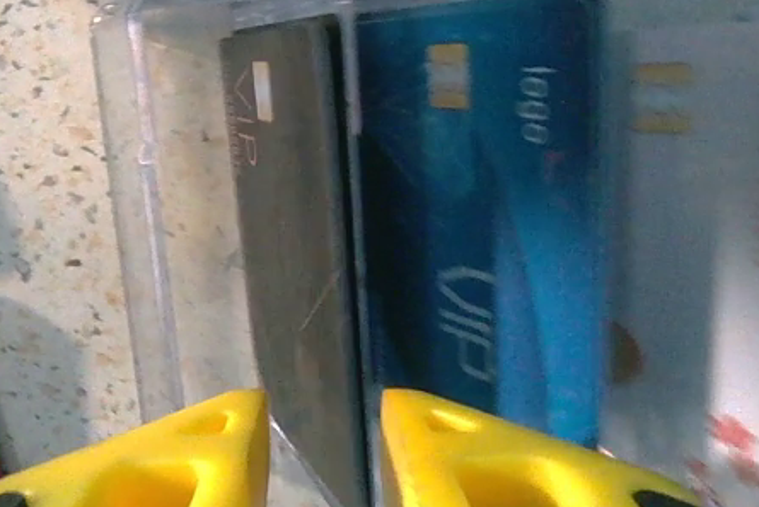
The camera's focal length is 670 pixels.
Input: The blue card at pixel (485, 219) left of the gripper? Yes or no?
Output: No.
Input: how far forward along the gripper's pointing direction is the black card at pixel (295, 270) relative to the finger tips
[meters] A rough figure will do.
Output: 0.03 m.
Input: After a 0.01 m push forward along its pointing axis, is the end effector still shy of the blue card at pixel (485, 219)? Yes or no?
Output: Yes.
